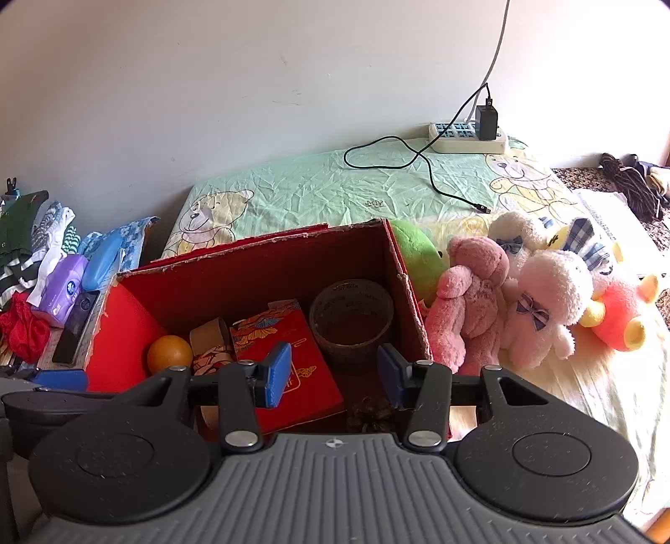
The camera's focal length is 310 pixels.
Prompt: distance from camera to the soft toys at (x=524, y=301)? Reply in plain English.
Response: Along the camera's viewing axis, the soft toys at (x=524, y=301) are 263 millimetres out.

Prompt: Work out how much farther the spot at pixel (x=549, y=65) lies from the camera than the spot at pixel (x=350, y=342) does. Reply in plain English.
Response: In this image, the spot at pixel (x=549, y=65) is behind the spot at pixel (x=350, y=342) by roughly 146 millimetres.

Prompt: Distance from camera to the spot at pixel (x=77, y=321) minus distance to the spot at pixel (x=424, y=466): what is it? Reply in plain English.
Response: The depth gap between the spot at pixel (x=424, y=466) and the farther spot at pixel (x=77, y=321) is 380 millimetres.

